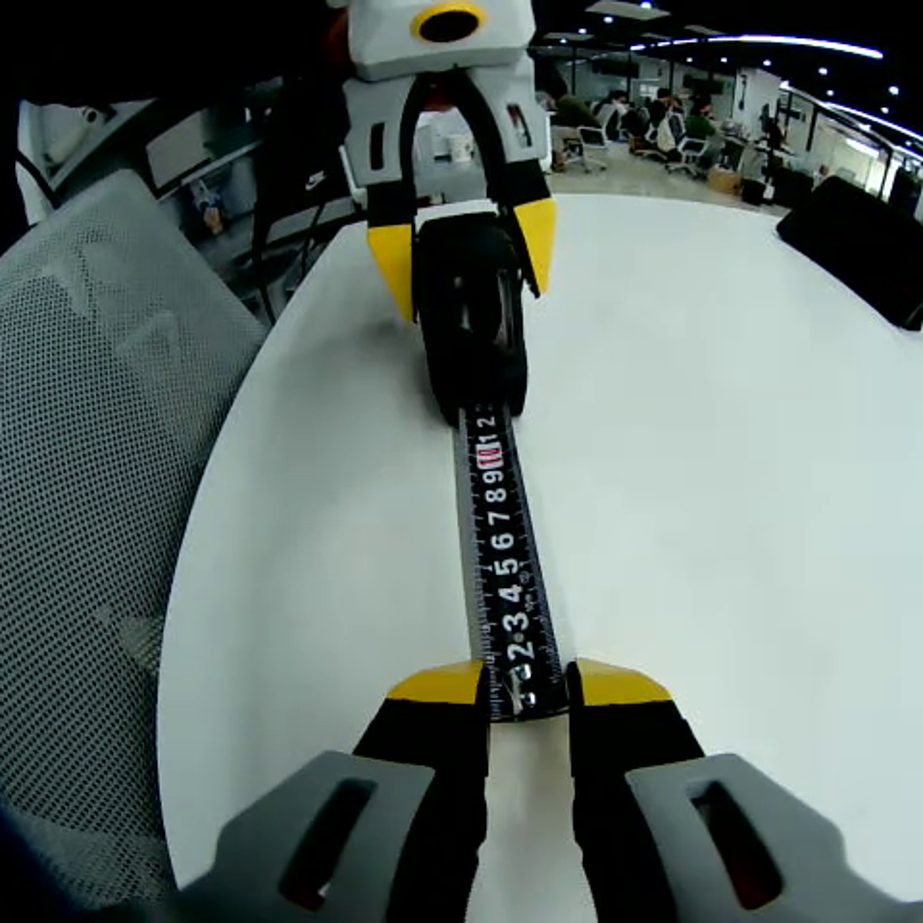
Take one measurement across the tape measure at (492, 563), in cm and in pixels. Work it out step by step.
True size: about 2.5 cm
Endpoints: (467, 568), (537, 556)
Size in the image = sqrt((537 - 467)^2 + (568 - 556)^2) = 71 px
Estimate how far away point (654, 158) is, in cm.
362.0
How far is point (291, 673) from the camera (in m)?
0.122
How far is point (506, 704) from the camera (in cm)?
10.6
